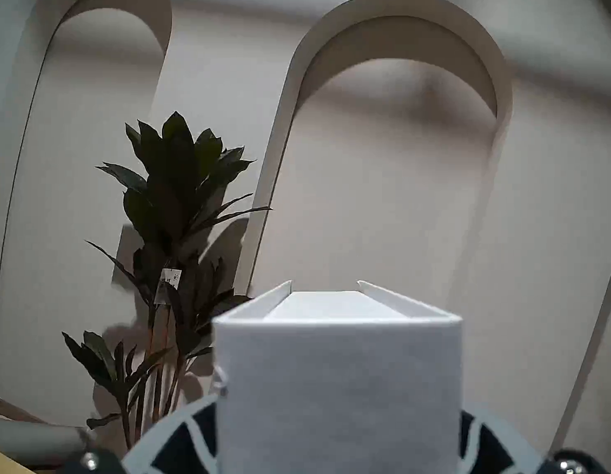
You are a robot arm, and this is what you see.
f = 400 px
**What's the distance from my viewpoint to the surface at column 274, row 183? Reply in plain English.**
Somewhere near 1.66 meters.

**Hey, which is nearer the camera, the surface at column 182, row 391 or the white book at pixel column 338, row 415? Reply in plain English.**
The white book at pixel column 338, row 415 sits closer.

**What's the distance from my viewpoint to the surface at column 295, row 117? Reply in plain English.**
That's 1.65 meters.

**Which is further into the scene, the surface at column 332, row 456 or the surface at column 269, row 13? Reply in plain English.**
The surface at column 269, row 13, by depth.

